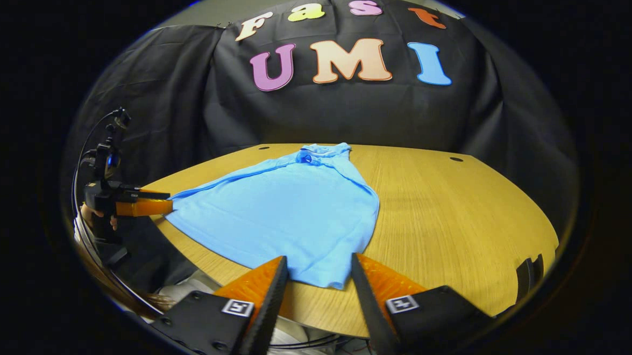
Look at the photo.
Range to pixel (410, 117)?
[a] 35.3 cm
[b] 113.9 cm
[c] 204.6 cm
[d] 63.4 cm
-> d
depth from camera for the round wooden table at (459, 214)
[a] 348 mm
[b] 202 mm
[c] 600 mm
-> b
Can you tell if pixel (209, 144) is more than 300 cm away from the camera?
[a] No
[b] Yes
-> a
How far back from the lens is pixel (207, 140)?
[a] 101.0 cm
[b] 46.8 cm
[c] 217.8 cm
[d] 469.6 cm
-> a
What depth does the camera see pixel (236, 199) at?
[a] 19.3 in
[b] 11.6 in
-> b
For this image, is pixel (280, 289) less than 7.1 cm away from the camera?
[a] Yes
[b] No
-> b
